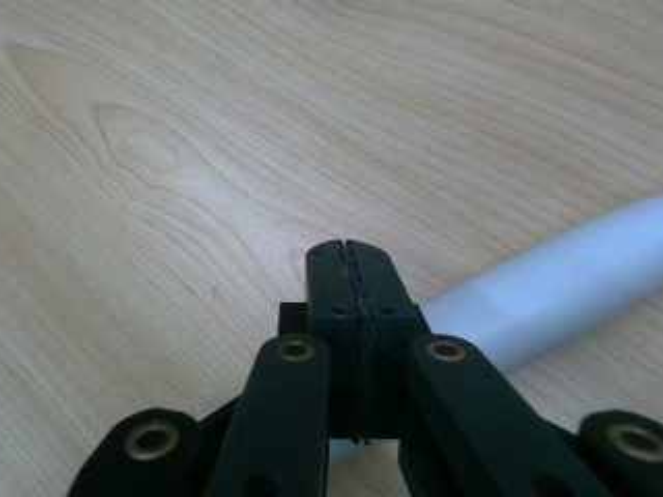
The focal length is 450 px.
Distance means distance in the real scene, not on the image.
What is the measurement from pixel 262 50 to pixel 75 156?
0.080 metres

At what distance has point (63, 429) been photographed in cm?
12.1

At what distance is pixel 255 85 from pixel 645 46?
13.8 cm

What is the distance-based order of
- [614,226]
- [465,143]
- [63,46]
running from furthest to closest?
[63,46]
[465,143]
[614,226]

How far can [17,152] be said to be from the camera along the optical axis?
159mm

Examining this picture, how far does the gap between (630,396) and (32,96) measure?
0.223 metres

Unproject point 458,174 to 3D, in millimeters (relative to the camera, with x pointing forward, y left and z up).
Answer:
(147, -41, 24)

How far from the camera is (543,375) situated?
122 millimetres

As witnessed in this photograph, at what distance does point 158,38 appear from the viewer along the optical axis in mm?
177

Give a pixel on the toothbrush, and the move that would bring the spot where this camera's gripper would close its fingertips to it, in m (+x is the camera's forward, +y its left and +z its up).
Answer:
[593,274], offset (0.009, -0.066, 0.000)

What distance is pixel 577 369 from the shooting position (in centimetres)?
12.3

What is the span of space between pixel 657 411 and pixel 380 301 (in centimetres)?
8.8

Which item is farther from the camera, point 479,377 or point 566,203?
point 566,203

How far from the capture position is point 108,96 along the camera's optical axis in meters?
0.167

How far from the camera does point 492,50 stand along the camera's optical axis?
0.166 meters

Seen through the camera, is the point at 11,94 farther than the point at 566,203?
Yes

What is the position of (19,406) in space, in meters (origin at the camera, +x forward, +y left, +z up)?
(0.124, 0.090, -0.046)

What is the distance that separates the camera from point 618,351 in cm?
12.4
